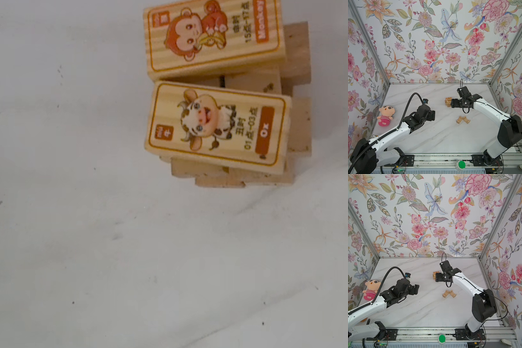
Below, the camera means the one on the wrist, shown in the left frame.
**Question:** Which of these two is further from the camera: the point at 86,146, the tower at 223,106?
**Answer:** The point at 86,146.

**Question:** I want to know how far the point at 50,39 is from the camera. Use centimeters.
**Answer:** 28.1 centimeters.

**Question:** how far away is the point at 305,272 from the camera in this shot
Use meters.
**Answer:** 0.216 meters.

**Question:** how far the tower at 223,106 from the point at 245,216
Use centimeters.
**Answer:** 7.1 centimeters.

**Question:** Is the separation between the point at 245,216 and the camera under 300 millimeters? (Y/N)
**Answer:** Y.

